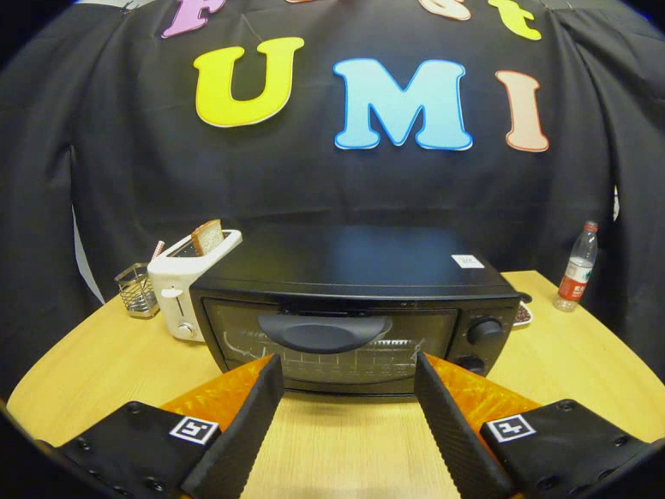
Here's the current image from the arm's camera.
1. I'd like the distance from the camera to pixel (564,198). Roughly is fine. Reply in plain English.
Its depth is about 653 millimetres.
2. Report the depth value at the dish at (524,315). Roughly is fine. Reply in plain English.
418 millimetres, roughly.
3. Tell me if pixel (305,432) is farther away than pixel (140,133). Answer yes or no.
no
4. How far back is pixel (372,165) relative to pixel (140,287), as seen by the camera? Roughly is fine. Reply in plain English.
213 millimetres.
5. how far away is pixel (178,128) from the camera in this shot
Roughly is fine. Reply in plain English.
It's about 661 millimetres away.
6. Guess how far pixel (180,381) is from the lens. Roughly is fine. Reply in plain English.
Its depth is about 306 millimetres.
